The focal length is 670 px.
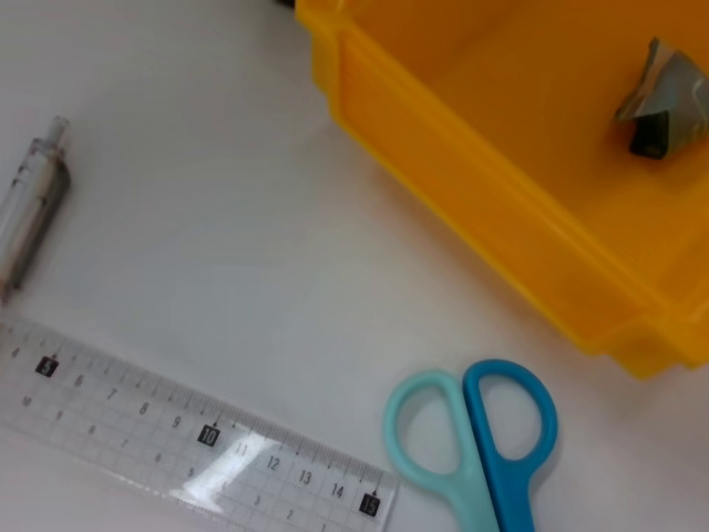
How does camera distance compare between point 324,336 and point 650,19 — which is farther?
point 650,19

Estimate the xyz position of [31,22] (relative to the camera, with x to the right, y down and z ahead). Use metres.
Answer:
(-0.124, -0.092, 0.253)

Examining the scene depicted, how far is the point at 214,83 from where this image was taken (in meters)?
0.248

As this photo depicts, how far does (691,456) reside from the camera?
0.204 meters

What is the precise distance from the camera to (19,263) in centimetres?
20.6

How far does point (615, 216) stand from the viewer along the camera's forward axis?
0.764 feet

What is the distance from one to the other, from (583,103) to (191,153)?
145mm

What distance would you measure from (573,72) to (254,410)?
0.567ft

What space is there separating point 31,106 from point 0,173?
28mm

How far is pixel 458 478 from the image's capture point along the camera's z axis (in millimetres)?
190

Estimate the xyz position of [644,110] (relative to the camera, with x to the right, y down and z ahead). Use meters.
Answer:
(0.097, -0.054, 0.232)

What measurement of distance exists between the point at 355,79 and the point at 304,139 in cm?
5.3

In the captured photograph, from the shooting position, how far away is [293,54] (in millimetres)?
257

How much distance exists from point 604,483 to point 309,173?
0.136 metres

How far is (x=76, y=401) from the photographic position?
19.1 cm

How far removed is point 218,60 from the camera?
0.253 m

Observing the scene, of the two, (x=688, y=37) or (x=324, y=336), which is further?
(x=688, y=37)

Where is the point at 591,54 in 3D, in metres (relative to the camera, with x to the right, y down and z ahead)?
(0.089, -0.083, 0.263)

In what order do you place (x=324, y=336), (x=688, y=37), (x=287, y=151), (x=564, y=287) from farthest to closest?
1. (x=688, y=37)
2. (x=287, y=151)
3. (x=324, y=336)
4. (x=564, y=287)

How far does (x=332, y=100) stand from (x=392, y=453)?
4.18 inches

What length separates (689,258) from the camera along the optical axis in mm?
225

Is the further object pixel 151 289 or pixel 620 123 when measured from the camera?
pixel 620 123

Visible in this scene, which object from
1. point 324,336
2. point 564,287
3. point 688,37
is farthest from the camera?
point 688,37
